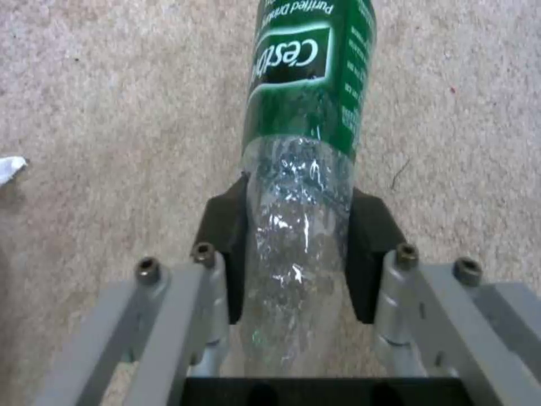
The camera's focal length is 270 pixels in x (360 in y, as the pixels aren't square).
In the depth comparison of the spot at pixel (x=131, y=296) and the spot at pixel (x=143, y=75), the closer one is the spot at pixel (x=131, y=296).
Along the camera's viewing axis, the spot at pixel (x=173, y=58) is 7in out.
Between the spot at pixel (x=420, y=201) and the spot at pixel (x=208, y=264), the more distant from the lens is the spot at pixel (x=420, y=201).
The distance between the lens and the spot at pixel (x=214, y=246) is 4in.
